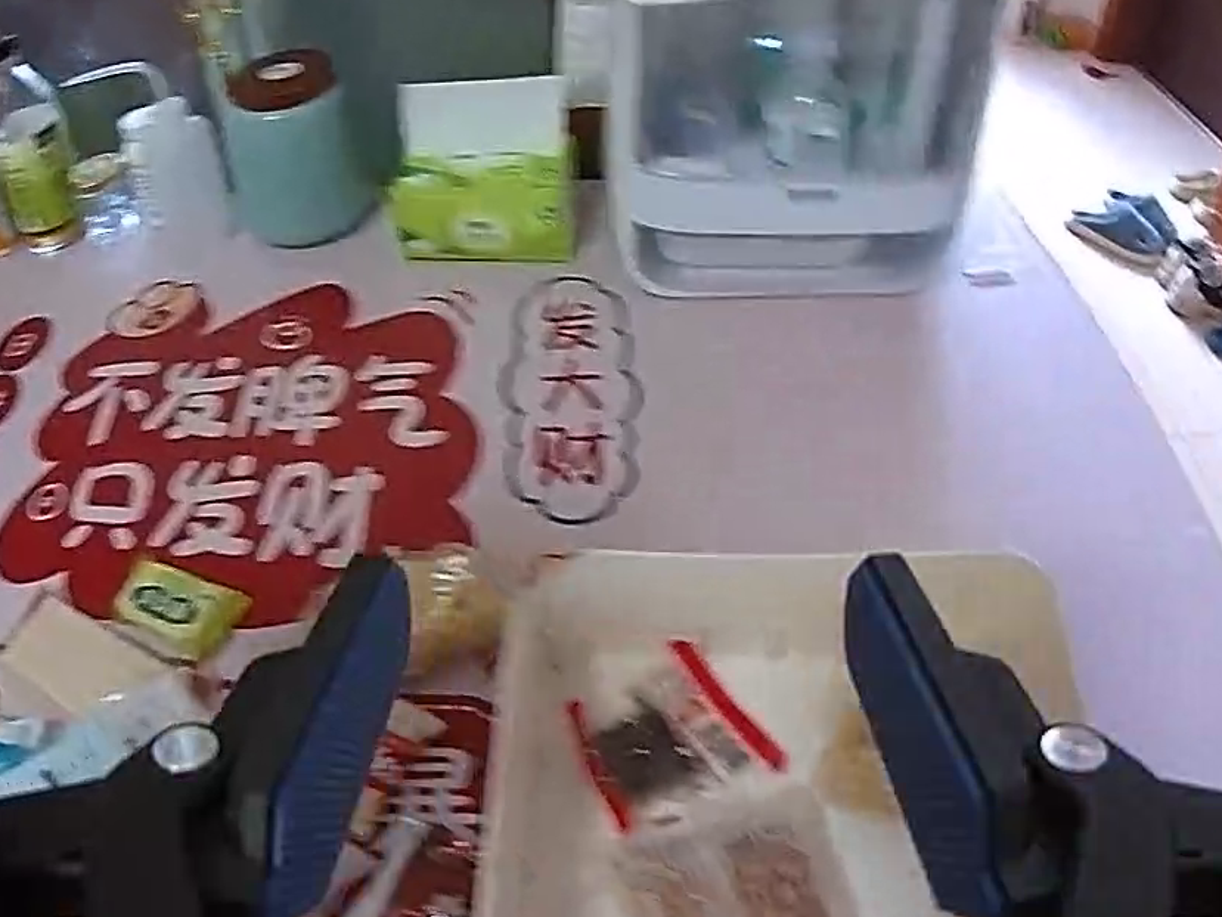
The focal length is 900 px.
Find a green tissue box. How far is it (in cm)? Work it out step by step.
Location: (487, 154)
Endpoints: (480, 81), (480, 259)
Span in pixels = 259 - 81 = 178 px
Physical span ≈ 13.7 cm
Depth = focal length * physical span / span in pixels = 900 * 13.7 / 178 = 69.3 cm
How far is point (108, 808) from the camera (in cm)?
6.4
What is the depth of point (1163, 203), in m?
2.096
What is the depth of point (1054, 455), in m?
0.538
